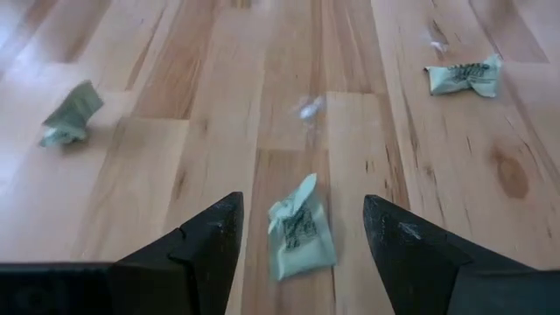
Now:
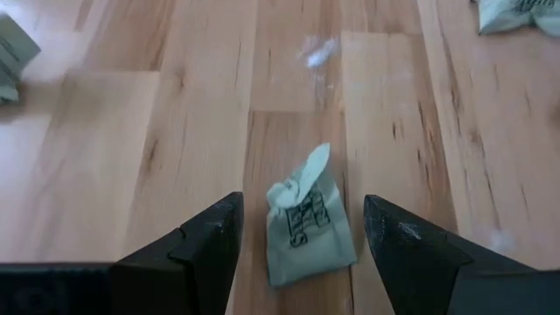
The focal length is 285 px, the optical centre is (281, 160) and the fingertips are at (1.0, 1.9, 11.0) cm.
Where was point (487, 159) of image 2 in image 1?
[439, 187]
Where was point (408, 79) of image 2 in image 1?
[377, 127]
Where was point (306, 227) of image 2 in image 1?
[298, 235]
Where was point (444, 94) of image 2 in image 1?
[405, 139]
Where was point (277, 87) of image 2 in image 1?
[278, 132]
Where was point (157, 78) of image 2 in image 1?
[187, 125]
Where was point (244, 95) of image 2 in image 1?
[252, 138]
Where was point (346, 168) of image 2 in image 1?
[329, 193]
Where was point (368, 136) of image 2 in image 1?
[347, 170]
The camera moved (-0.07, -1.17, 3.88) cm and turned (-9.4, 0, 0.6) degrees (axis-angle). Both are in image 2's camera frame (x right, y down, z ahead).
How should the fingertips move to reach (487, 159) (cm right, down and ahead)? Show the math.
Same point in image 1: (439, 187)
Lens distortion: small
Without the rotation = (439, 187) rotated by (9.4, 0, -0.6) degrees = (439, 138)
Disparity in x = 439 - 487 = -48 px
Pixels from centre = 439 - 281 = 158 px
Depth = (focal length * move right - pixels from centre * move ahead) / disparity = (285 * (-0.07) - 158 * 3.88) / (-48) = (-19.95 - 613.04) / (-48) = -632.99 / (-48) = 13.2 cm
Right of the camera: about 9.7 cm
Down from the camera: about 0.0 cm
Offset = (right, down, depth) - fingertips = (9.7, 0.0, 13.2) - (1.0, 1.9, 11.0) = (8.7, -1.9, 2.2) cm
If I closed now, would that point be between the fingertips? no
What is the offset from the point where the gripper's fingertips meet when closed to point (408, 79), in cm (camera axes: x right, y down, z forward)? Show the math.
Same point in image 1: (377, 127)
Lens distortion: small
Without the rotation = (377, 127) rotated by (9.4, 0, -0.6) degrees = (380, 77)
Disparity in x = 380 - 408 = -28 px
Pixels from centre = 380 - 281 = 99 px
Depth = (focal length * move right - pixels from centre * move ahead) / disparity = (285 * (-0.07) - 99 * 3.88) / (-28) = (-19.95 - 384.12) / (-28) = -404.07 / (-28) = 14.4 cm
Right of the camera = (x - centre x) * depth / focal length = (408 - 281) * 14.4 / 285 = 6.4 cm
Down from the camera = (y - centre y) * depth / focal length = (79 - 160) * 14.4 / 285 = -4.1 cm
Offset = (right, down, depth) - fingertips = (6.4, -4.1, 14.4) - (1.0, 1.9, 11.0) = (5.4, -6.0, 3.4) cm
If I closed now, would that point be between the fingertips? no
